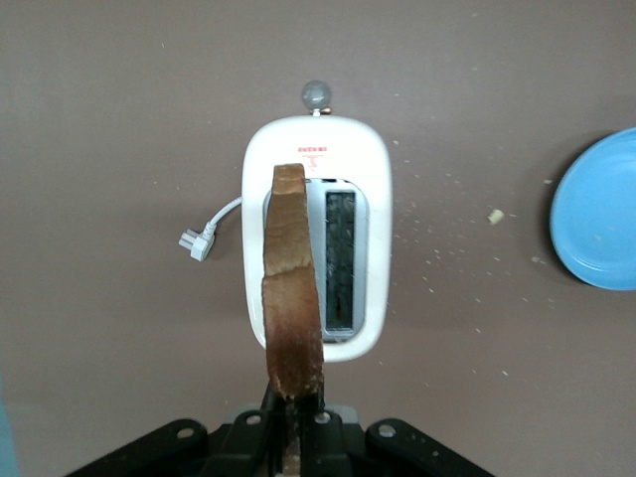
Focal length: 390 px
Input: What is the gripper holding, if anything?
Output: The gripper is holding a slice of bread by its edge.
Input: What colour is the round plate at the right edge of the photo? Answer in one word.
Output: Blue
Input: If I drew a straight line from the toaster at 374,239 to the spot at 65,411, how long would it be? Measure in mm. Use a full sentence.
Output: The vector from the toaster at 374,239 to the spot at 65,411 has a length of 548 mm.
Input: Depth estimate for the spot at 65,411, please. Measure in mm. Use a full sentence.
Output: The camera sees the spot at 65,411 at a depth of 565 mm.
Input: Could you work out the distance between the spot at 241,24 and the slice at 292,288? Measure in mm. Use a full sentence.
Output: From the spot at 241,24 to the slice at 292,288 it is 409 mm.
Input: Quick sanity check: the slice at 292,288 more than 60 mm out from the camera? Yes or no?
Output: yes
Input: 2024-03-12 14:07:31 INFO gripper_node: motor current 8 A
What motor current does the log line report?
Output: The log line reports a motor current of 8 A.
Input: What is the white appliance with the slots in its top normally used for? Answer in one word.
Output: Toasting
